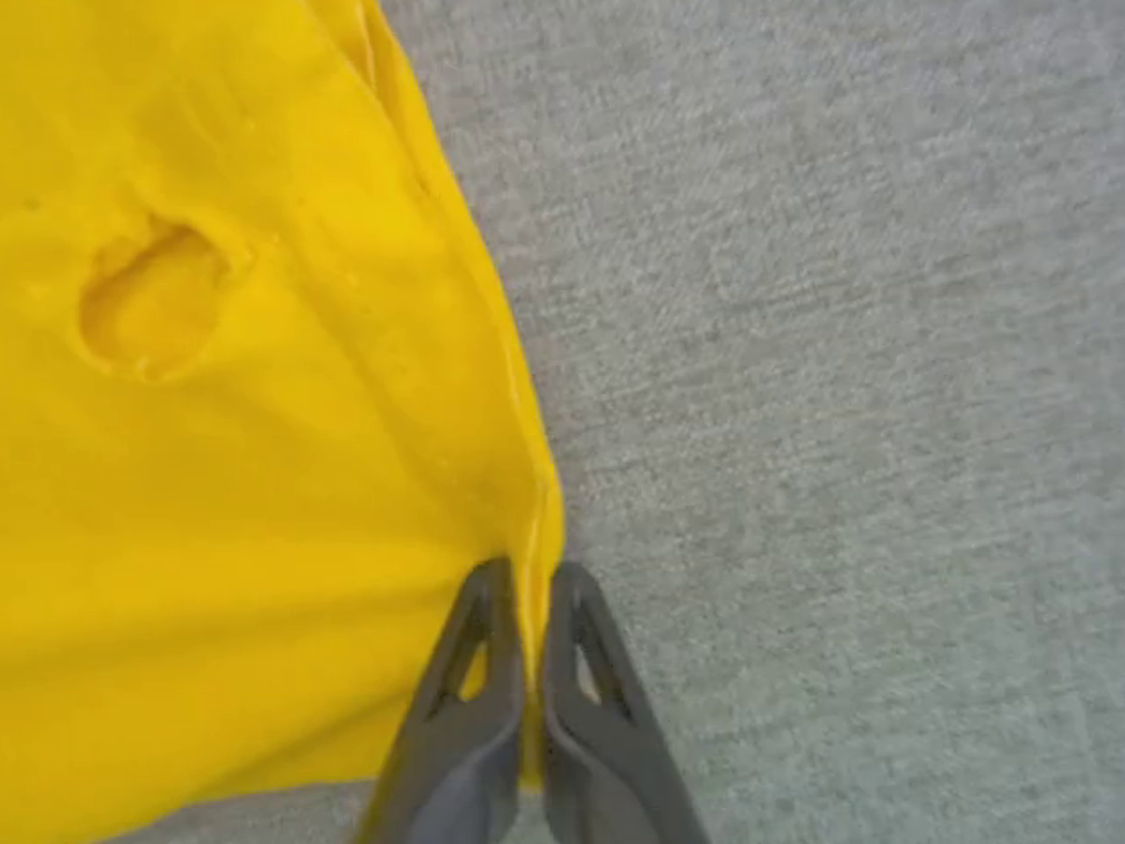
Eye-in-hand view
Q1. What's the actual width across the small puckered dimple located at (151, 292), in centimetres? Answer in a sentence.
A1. The small puckered dimple located at (151, 292) is approximately 1.6 centimetres in width.

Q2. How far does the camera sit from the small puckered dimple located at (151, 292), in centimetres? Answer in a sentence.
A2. In this image, the depth of the small puckered dimple located at (151, 292) is roughly 10.4 centimetres.

